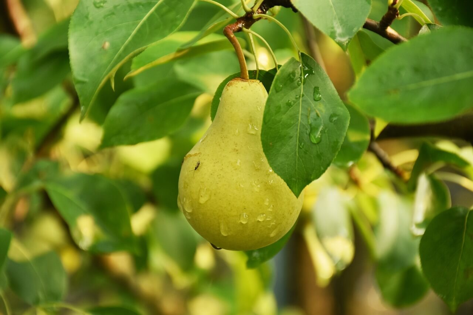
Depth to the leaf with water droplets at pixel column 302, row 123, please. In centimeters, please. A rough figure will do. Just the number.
39

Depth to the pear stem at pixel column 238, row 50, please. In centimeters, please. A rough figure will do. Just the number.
41

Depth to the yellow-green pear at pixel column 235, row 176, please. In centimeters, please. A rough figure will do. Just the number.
40

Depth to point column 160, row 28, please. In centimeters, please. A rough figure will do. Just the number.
40

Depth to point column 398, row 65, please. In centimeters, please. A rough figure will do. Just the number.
35

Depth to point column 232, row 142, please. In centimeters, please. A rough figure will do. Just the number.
41

